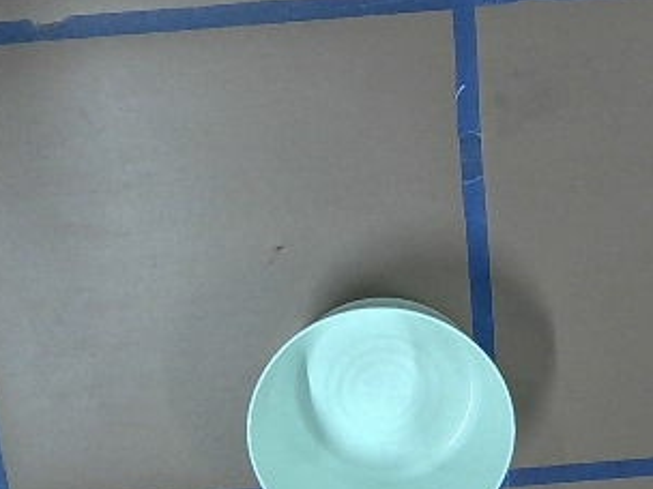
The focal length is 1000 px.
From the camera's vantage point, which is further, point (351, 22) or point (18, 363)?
point (18, 363)

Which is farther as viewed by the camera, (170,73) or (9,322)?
(9,322)

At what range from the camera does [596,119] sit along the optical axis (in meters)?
0.442

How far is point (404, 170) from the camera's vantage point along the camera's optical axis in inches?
17.99

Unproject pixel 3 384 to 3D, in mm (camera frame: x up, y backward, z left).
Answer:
(-67, -506, 154)

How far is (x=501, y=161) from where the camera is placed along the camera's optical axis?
0.452 metres

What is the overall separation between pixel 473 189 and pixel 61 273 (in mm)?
197

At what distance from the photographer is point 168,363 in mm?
495

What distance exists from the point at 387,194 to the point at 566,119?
89 millimetres

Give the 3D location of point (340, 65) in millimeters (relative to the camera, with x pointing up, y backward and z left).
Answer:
(80, -445, -6)

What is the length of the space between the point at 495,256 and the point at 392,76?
3.85 inches

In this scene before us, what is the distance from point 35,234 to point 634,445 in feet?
1.002

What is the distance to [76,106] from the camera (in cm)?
46.1

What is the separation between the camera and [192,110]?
1.500ft

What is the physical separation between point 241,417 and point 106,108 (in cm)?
16.2

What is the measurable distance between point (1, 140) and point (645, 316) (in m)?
0.310

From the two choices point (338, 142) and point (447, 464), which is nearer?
point (338, 142)

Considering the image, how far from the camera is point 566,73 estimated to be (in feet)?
1.434

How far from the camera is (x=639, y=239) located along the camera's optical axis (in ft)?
1.500

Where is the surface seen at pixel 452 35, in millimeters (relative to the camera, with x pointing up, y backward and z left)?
(93, -437, -56)

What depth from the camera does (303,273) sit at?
0.476m
